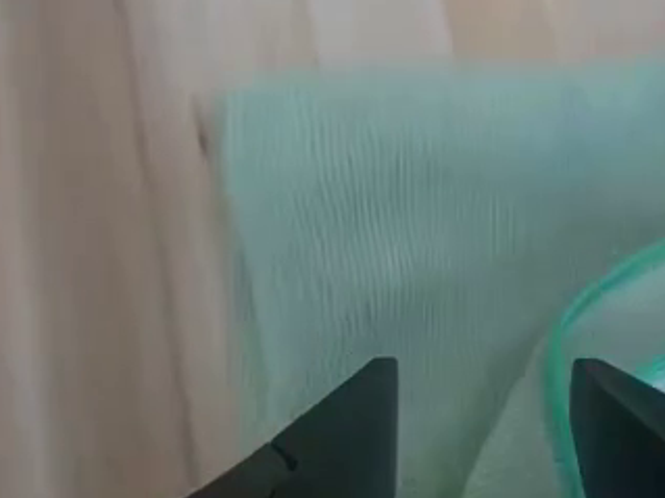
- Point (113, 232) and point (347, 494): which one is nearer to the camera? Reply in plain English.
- Should be point (347, 494).
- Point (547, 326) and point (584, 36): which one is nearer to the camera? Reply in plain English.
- Should be point (547, 326).
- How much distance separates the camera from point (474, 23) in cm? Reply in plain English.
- I'd estimate 22.1 cm.
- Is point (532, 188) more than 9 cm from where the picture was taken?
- yes
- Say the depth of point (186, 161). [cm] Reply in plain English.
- It's roughly 20.3 cm from the lens.
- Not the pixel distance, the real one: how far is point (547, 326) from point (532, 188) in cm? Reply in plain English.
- Straight line: 4.3 cm.
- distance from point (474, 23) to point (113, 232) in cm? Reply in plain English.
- They're about 13.0 cm apart.
